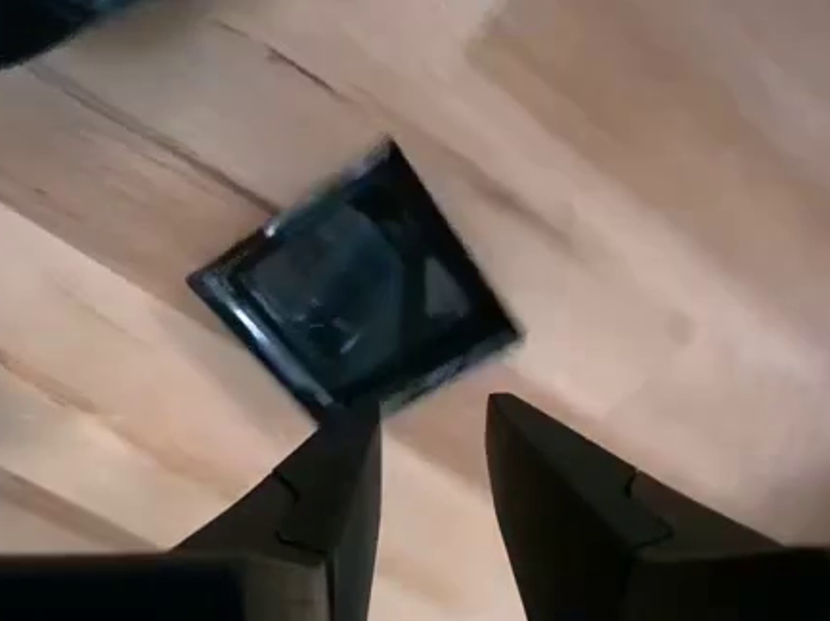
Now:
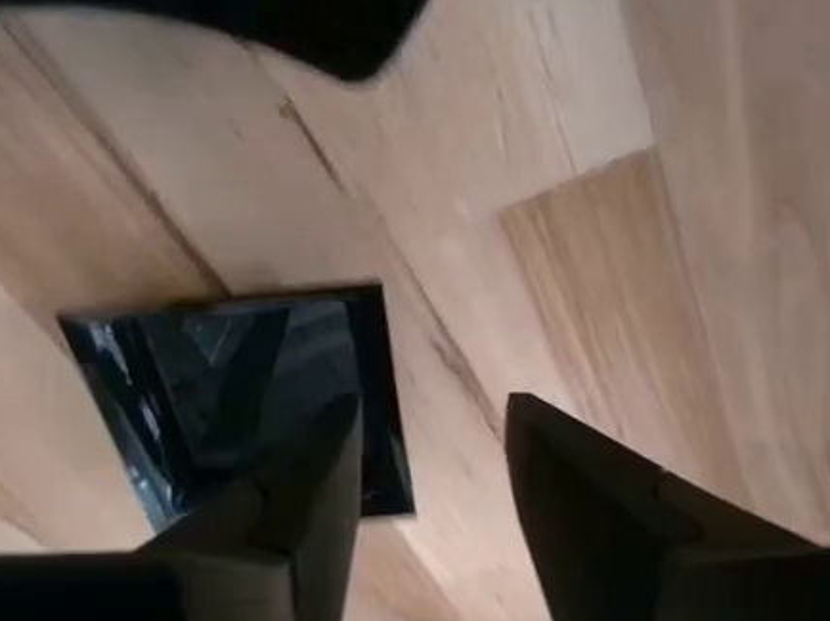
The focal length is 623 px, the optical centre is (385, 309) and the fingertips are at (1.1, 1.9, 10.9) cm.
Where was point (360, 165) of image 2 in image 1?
[350, 73]
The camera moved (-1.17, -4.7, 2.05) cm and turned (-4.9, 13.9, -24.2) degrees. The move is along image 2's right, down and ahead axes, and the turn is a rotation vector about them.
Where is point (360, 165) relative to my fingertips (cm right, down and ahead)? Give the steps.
Same point in image 1: (350, 73)
Lens distortion: small
Without the rotation = (350, 73) rotated by (4.9, -13.9, 24.2) degrees = (314, -21)
Parallax in y = -21 - 165 = -186 px
Pixels from centre = -21 - 309 = -330 px
Depth = (focal length × move down - pixels from centre × move ahead) / parallax = (623 × (-4.7) - (-330) × 2.05) / (-186) = (-2928.1 - (-676.5)) / (-186) = -2251.6 / (-186) = 12.1 cm
Right of the camera = (x - centre x) × depth / focal length = (360 - 385) × 12.1 / 623 = -0.5 cm
Down from the camera = (y - centre y) × depth / focal length = (165 - 309) × 12.1 / 623 = -2.8 cm
Offset = (right, down, depth) - fingertips = (-0.5, -2.8, 12.1) - (1.1, 1.9, 10.9) = (-1.6, -4.7, 1.2) cm
Between the fingers? no
